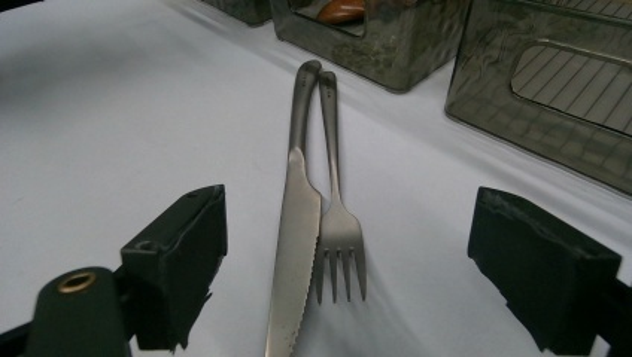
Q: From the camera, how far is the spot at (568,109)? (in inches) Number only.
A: 8.1
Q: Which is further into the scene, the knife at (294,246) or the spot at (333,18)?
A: spot at (333,18)
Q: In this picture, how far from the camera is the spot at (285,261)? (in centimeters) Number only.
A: 14.6
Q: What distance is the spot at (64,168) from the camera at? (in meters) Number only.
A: 0.212
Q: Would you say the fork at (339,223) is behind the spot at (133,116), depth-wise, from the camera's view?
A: no
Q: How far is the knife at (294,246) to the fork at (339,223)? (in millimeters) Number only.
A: 25
